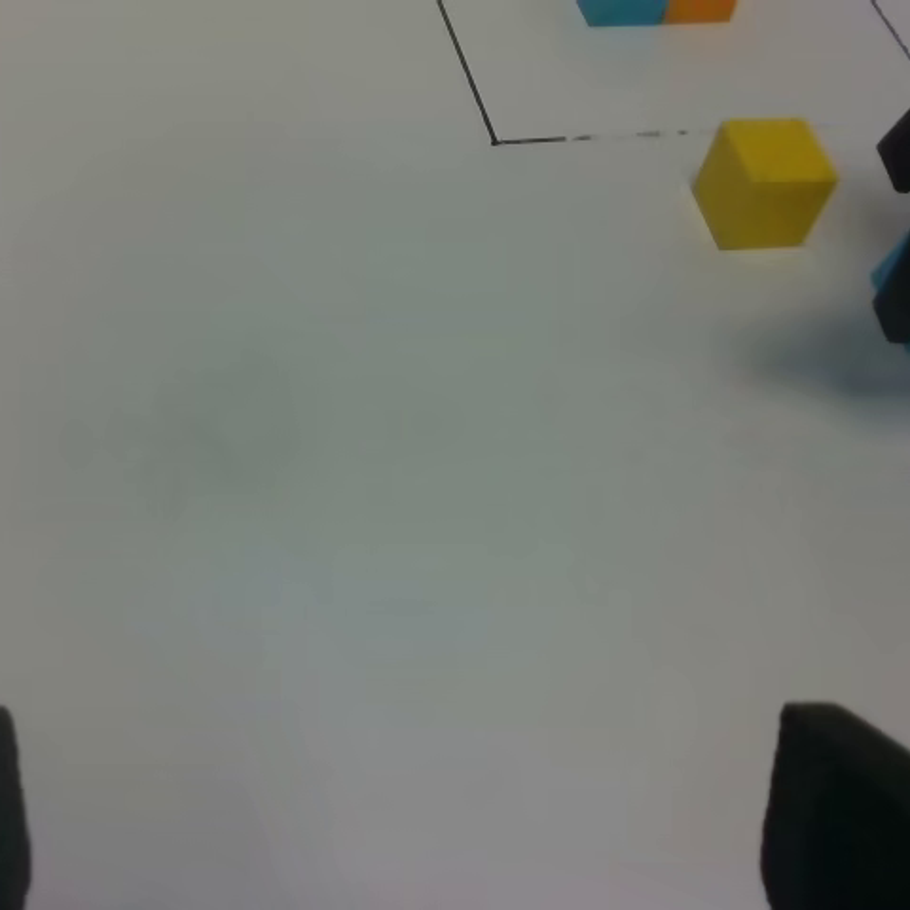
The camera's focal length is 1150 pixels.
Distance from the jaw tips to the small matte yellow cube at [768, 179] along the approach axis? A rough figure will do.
Around 0.38 metres forward.
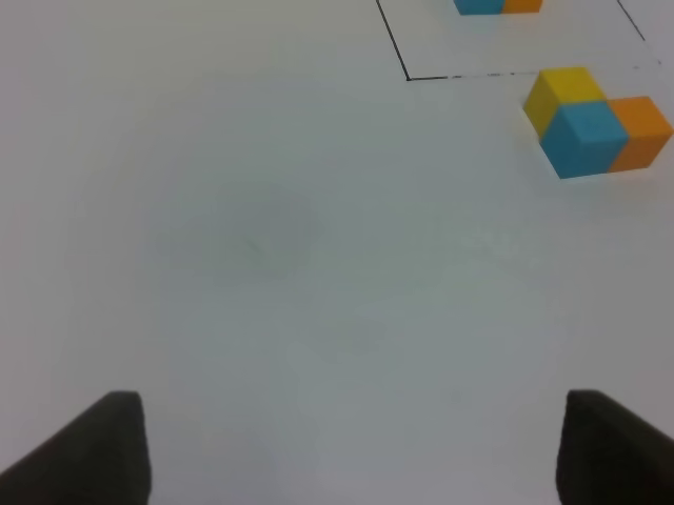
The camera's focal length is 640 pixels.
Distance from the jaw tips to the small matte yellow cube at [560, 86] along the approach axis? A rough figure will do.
Around 0.39 metres forward.
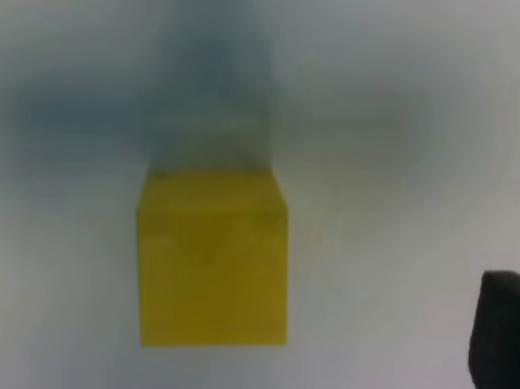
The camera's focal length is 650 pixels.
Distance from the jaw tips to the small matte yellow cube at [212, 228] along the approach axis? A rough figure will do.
Around 0.05 metres forward.
